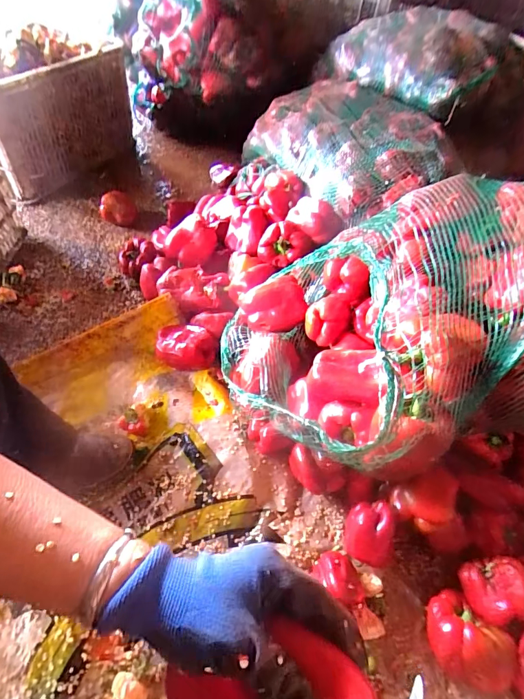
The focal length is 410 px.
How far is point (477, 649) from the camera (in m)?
0.489
